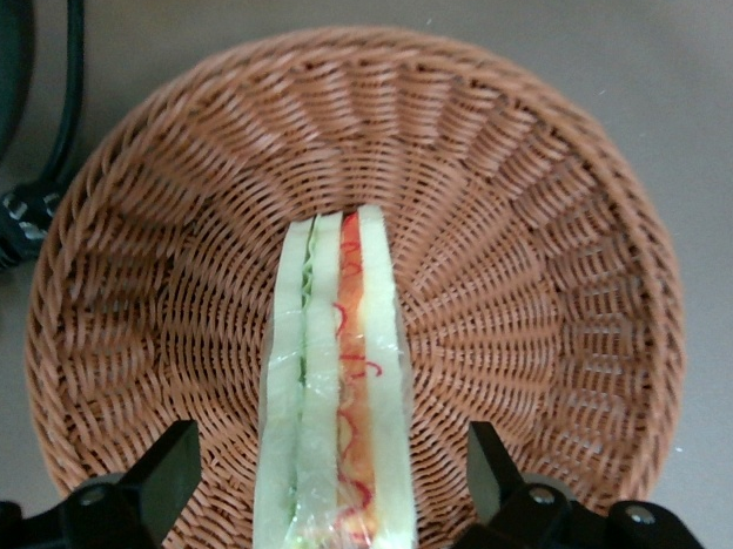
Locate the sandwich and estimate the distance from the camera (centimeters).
<338, 370>, 16.3cm
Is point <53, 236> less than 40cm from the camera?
yep
